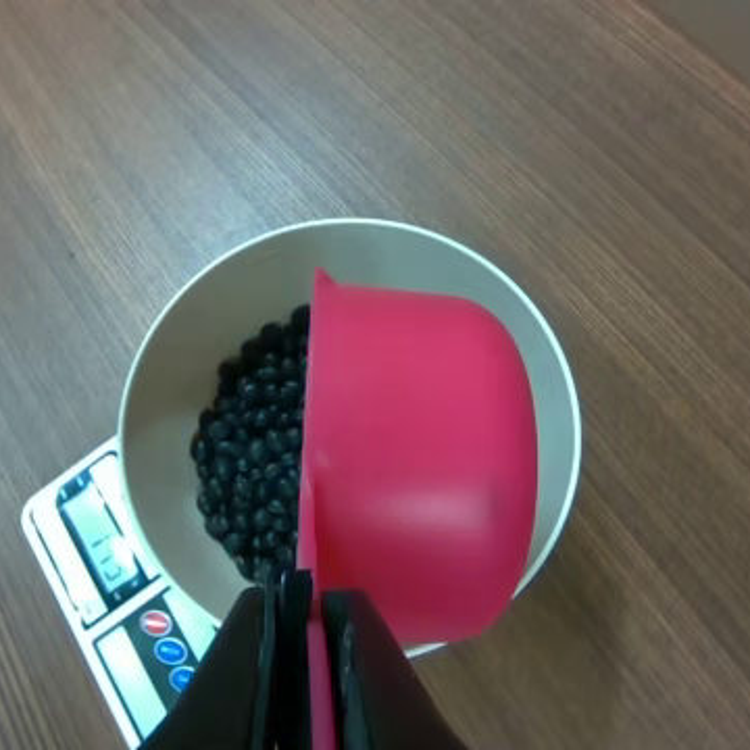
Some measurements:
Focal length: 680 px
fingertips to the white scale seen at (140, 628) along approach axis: 16.2 centimetres
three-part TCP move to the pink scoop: Right 2.2 centimetres, up 0.1 centimetres, forward 4.2 centimetres
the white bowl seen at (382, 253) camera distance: 28.2 centimetres
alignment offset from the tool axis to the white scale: Left 7.8 centimetres, down 16.5 centimetres
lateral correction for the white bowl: Right
